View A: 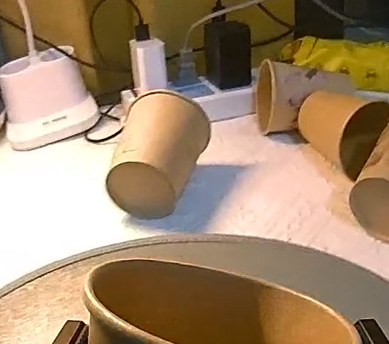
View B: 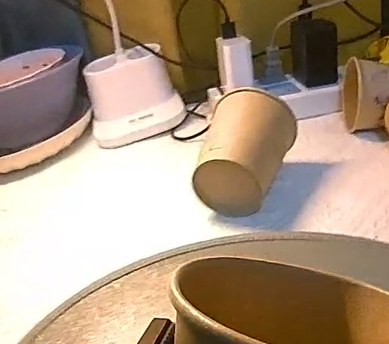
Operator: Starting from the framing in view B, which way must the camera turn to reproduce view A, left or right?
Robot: right
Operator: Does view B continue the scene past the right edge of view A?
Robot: no
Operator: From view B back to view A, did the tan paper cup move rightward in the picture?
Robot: no
